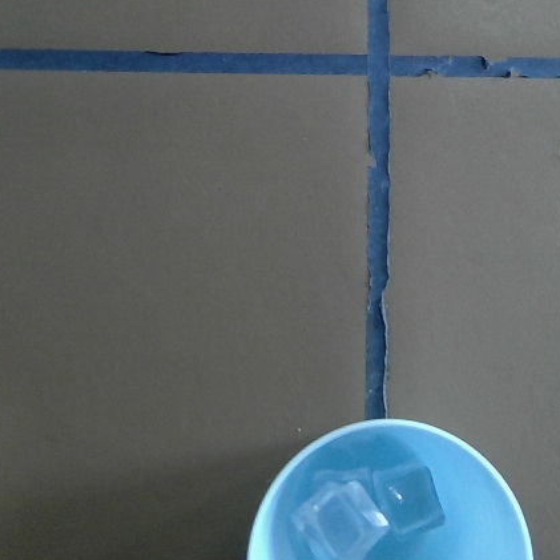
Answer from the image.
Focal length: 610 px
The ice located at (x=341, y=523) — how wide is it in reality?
2.9 cm
